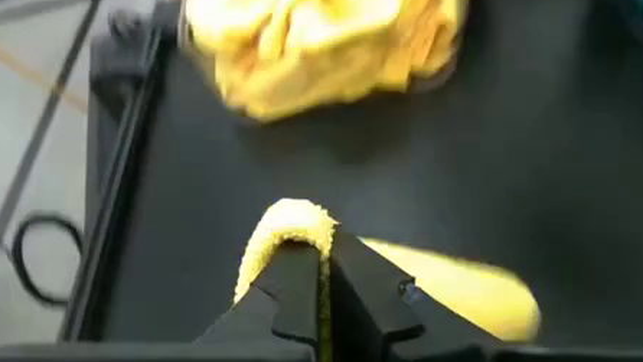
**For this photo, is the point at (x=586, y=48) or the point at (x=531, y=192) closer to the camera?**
The point at (x=586, y=48) and the point at (x=531, y=192) differ in depth, and the closer of them is the point at (x=531, y=192).

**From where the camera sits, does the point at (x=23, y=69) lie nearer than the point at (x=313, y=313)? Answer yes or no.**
No.

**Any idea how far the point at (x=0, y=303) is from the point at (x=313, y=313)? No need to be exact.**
The direct distance between the point at (x=0, y=303) and the point at (x=313, y=313) works out to 1712 millimeters.

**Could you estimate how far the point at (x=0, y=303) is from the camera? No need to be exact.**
The distance from the camera to the point at (x=0, y=303) comes out to 1391 millimeters.

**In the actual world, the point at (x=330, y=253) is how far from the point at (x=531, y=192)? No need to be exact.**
The estimated distance from the point at (x=531, y=192) to the point at (x=330, y=253) is 325 millimeters.

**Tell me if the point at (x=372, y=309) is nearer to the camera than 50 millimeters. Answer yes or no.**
No.

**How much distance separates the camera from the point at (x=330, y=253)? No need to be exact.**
The camera depth at the point at (x=330, y=253) is 90 millimeters.

